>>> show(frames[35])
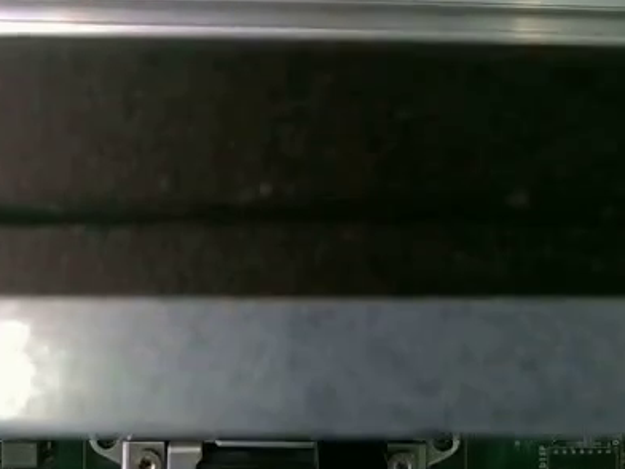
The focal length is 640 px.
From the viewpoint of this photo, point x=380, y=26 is 8.0 inches away.
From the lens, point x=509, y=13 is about 8.2 inches away.
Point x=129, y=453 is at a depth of 6.9 inches.
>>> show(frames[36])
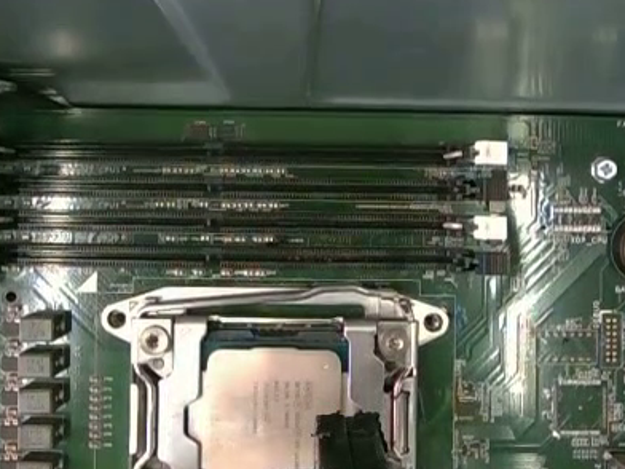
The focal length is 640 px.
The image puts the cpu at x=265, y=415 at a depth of 7.2 inches.
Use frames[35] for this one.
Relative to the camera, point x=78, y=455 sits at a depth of 7.1 inches.
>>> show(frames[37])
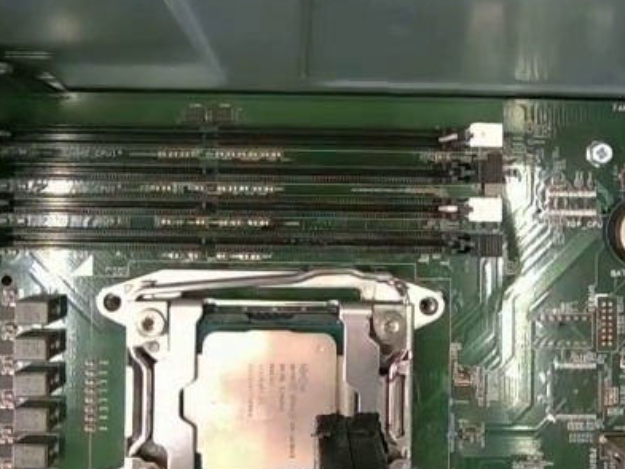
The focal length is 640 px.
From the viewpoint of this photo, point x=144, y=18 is 4.8 inches away.
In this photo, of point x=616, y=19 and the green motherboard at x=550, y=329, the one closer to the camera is point x=616, y=19.
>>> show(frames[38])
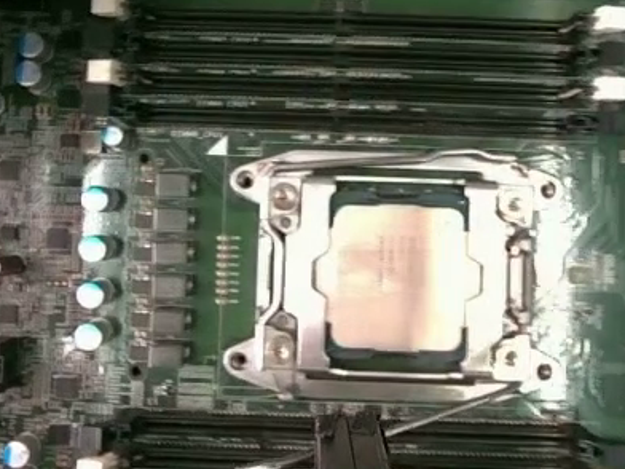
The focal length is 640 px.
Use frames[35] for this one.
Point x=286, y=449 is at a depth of 6.9 inches.
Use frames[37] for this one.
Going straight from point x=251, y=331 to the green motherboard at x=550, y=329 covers 3.6 inches.
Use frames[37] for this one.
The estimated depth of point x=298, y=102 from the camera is 7.4 inches.
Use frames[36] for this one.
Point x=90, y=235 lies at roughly 7.4 inches from the camera.
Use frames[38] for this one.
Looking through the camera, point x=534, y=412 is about 7.8 inches away.
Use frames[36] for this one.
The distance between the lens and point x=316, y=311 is 7.4 inches.
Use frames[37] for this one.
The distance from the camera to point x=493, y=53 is 5.6 inches.
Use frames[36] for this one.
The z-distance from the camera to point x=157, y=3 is 3.9 inches.
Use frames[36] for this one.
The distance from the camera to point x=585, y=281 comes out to 7.6 inches.
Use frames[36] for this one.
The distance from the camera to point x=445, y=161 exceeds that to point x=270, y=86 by 1.1 inches.
